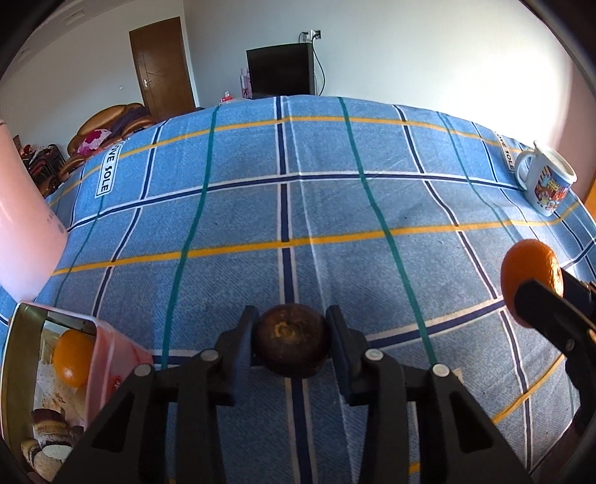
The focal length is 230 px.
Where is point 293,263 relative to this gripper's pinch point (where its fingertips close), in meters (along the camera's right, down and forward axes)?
(0.002, -0.029, 0.020)

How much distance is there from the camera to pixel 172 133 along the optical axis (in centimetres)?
22.1

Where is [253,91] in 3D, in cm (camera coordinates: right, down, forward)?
(-33.4, -141.8, 159.3)

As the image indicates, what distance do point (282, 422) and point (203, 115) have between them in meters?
0.30

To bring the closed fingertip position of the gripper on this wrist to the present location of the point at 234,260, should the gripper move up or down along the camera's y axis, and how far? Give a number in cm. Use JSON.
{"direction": "up", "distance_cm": 3.1}

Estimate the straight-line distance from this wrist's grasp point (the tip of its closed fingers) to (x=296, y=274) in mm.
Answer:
27

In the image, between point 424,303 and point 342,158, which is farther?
point 342,158

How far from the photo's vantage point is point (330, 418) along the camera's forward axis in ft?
0.29

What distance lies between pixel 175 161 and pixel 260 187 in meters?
0.11

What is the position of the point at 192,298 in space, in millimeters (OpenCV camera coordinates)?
(-64, 28, 136)

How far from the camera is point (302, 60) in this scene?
40.18 inches

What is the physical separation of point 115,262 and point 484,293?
0.30 meters

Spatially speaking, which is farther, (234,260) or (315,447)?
(234,260)

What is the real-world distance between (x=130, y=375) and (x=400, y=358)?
12.8 cm

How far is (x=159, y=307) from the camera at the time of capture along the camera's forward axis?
0.13 metres

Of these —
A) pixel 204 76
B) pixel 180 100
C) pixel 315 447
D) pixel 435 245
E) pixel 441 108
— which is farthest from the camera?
pixel 180 100

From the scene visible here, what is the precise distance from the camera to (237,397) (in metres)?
0.07

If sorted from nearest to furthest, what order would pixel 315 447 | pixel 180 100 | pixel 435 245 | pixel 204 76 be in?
pixel 315 447 < pixel 435 245 < pixel 204 76 < pixel 180 100

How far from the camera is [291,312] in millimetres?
105

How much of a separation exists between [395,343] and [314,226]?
0.10 metres

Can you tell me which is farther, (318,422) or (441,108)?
(441,108)

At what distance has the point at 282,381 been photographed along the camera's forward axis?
10.4cm

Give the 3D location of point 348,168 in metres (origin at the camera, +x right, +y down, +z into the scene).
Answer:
(0.057, -0.087, 0.212)

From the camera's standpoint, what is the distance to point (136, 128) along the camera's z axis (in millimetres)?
2100

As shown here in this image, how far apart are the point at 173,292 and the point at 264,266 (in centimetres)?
6.6

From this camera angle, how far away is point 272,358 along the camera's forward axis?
9.3 centimetres

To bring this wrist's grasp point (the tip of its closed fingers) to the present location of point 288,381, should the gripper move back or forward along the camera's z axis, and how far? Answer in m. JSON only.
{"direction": "back", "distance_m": 0.027}
